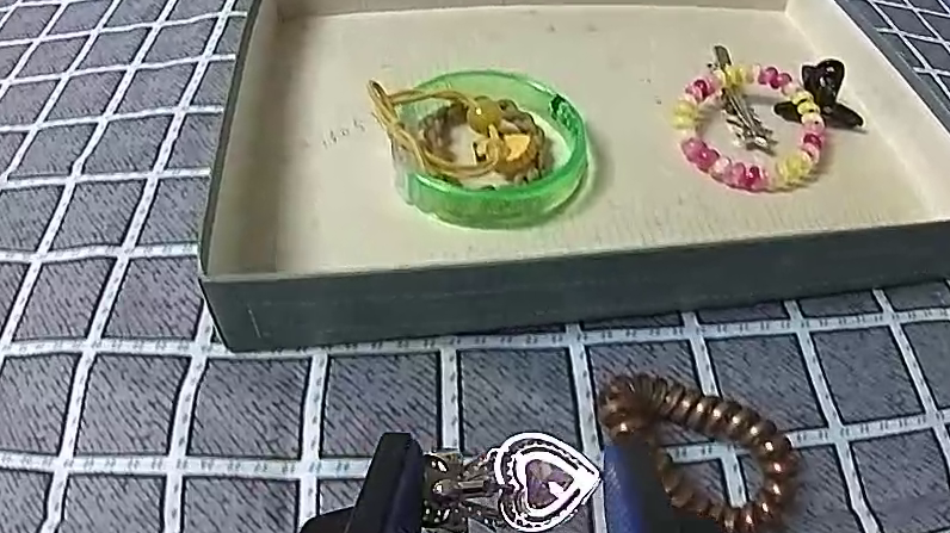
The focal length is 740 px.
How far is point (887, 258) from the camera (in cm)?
23.7
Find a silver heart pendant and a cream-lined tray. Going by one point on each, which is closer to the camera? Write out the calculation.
Silver heart pendant: at (542, 479), depth: about 12.9 cm
Cream-lined tray: at (316, 248), depth: about 24.7 cm
Comparison: 12.9 < 24.7
Closer: silver heart pendant
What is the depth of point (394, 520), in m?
0.092
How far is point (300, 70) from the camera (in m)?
0.319
